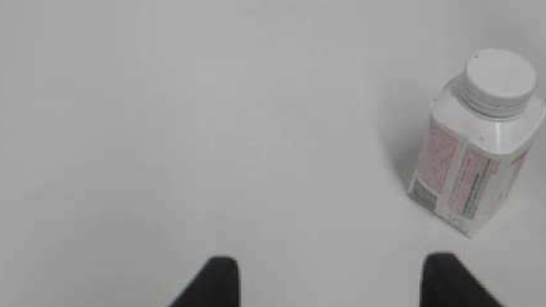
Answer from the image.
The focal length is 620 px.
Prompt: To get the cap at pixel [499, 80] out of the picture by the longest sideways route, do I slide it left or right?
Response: left

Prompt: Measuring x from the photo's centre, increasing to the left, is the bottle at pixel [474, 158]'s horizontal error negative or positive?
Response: negative

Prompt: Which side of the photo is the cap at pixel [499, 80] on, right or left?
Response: right

